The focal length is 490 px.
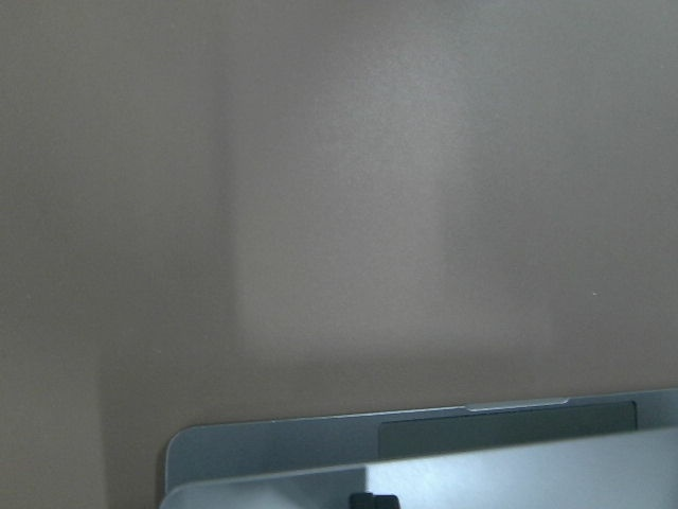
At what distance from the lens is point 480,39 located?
0.249 metres

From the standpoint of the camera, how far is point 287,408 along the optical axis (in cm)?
20.7

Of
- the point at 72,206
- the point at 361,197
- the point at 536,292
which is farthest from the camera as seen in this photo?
the point at 536,292

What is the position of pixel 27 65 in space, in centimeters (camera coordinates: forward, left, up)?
(19.1, 12.2, 7.5)

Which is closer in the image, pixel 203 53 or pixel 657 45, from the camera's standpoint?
pixel 203 53

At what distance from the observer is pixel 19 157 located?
0.187 meters

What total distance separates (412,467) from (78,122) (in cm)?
19.3

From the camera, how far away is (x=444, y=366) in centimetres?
22.8

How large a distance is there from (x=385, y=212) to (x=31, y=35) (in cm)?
16.0

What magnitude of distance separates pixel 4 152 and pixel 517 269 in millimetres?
227

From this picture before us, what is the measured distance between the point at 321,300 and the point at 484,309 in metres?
0.081

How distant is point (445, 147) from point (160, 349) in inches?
6.19

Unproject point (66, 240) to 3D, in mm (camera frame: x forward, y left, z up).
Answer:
(189, 105, 7)

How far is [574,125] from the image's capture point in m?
0.260

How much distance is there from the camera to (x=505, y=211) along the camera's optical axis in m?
0.244

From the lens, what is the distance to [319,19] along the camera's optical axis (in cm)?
22.6

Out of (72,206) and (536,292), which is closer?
(72,206)

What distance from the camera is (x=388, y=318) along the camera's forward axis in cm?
22.3

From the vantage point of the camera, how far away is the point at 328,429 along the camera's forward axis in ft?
0.672

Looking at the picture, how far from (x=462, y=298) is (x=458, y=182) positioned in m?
0.056

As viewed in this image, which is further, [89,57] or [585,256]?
[585,256]

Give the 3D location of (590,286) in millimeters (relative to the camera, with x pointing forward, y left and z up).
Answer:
(254, -130, -15)

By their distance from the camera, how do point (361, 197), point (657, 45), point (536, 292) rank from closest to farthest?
point (361, 197)
point (536, 292)
point (657, 45)
